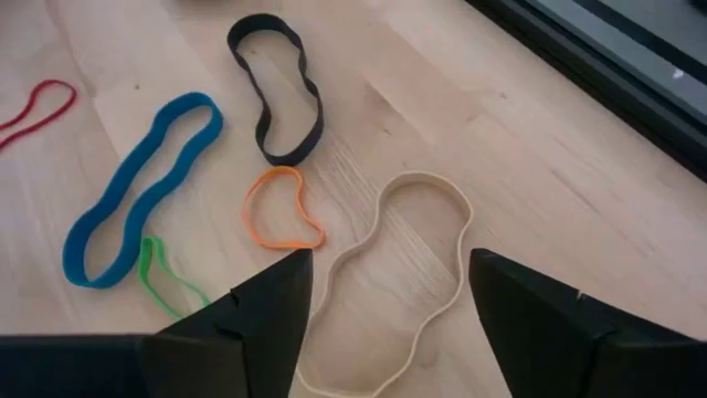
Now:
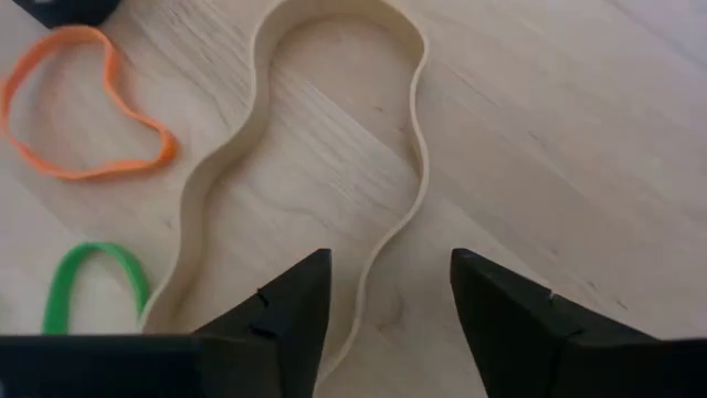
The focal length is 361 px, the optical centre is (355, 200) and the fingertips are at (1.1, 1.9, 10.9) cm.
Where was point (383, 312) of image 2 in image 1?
[426, 358]
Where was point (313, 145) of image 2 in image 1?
[400, 254]
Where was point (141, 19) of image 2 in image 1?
[319, 167]
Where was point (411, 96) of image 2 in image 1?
[459, 238]
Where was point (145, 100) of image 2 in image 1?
[313, 210]
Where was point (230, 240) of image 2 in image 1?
[346, 299]
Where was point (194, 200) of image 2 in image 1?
[333, 273]
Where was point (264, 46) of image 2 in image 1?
[383, 195]
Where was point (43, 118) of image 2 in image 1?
[259, 212]
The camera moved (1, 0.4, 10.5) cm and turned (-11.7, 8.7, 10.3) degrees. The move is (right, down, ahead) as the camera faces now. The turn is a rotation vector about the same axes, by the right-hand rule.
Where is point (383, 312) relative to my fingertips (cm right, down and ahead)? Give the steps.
In image 1: (426, 358)
Lens distortion: small
With the camera's turn undone = (426, 358) rotated by (11.7, -8.7, -10.3) degrees = (386, 265)
Parallax in y = 265 − 312 = -47 px
Pixels from centre = 265 − 200 = 65 px
Depth = (focal length × move down − pixels from centre × move ahead) ÷ parallax = (361 × 0.4 − 65 × 10.5) ÷ (-47) = (144.4 − 682.5) ÷ (-47) = -538.1 ÷ (-47) = 11.4 cm
Right of the camera = (x − centre x) × depth ÷ focal length = (383 − 355) × 11.4 ÷ 361 = 0.9 cm
Down from the camera = (y − centre y) × depth ÷ focal length = (312 − 200) × 11.4 ÷ 361 = 3.5 cm
From the fingertips = (right, down, depth) − fingertips = (0.9, 3.5, 11.4) − (1.1, 1.9, 10.9) = (-0.2, 1.6, 0.5) cm
Between the fingers? maybe
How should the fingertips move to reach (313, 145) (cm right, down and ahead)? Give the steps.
In image 1: (400, 254)
Lens distortion: small
With the camera's turn undone = (400, 254) rotated by (11.7, -8.7, -10.3) degrees = (347, 176)
Parallax in x = 347 − 313 = 34 px
Pixels from centre = 347 − 355 = -8 px
Depth = (focal length × move right − pixels from centre × move ahead) ÷ parallax = (361 × 1 − (-8) × 10.5) ÷ 34 = (361 − (-84)) ÷ 34 = 445 ÷ 34 = 13.1 cm
Right of the camera = (x − centre x) × depth ÷ focal length = (313 − 355) × 13.1 ÷ 361 = -1.5 cm
Down from the camera = (y − centre y) × depth ÷ focal length = (145 − 200) × 13.1 ÷ 361 = -2.0 cm
From the fingertips = (right, down, depth) − fingertips = (-1.5, -2.0, 13.1) − (1.1, 1.9, 10.9) = (-2.6, -3.9, 2.2) cm
Between the fingers? no
